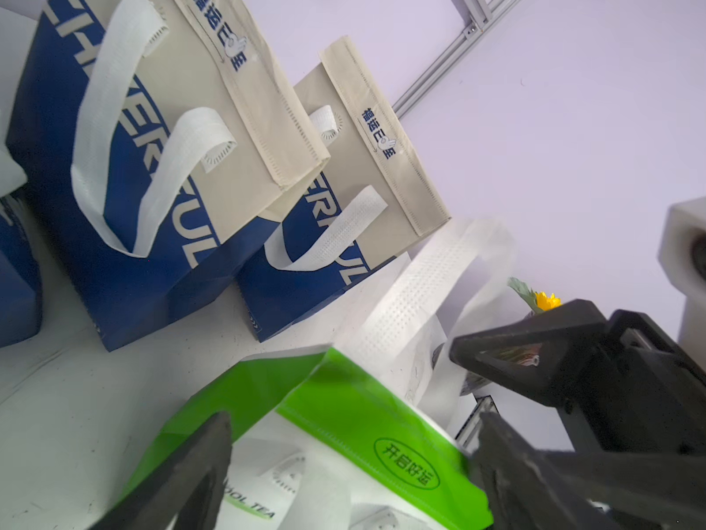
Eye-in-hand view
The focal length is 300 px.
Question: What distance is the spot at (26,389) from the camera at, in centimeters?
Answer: 23.7 cm from the camera.

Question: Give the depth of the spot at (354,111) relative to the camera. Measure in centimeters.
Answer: It's about 28.2 cm away.

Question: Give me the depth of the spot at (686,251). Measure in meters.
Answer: I'd estimate 0.104 m.

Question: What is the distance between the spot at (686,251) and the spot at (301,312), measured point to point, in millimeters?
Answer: approx 289 mm

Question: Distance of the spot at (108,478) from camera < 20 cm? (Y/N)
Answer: N

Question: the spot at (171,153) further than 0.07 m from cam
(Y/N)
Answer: Y

